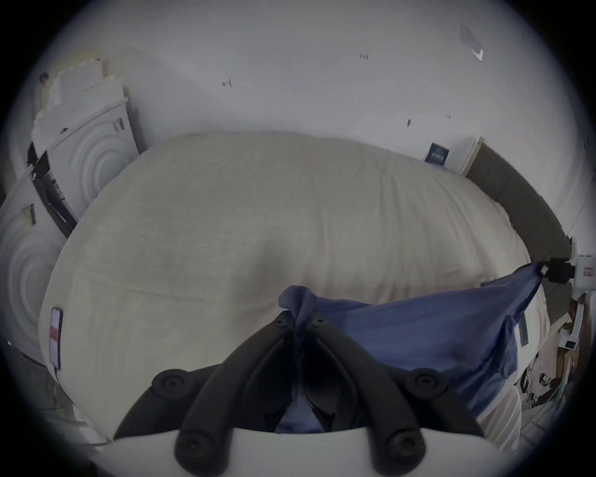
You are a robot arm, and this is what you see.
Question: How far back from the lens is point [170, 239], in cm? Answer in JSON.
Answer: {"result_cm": 30.6}

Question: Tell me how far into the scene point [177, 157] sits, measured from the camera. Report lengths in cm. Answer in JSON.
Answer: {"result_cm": 53.7}

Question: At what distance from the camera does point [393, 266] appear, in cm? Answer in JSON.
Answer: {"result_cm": 31.3}

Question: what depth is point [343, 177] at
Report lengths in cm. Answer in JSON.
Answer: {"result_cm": 50.3}

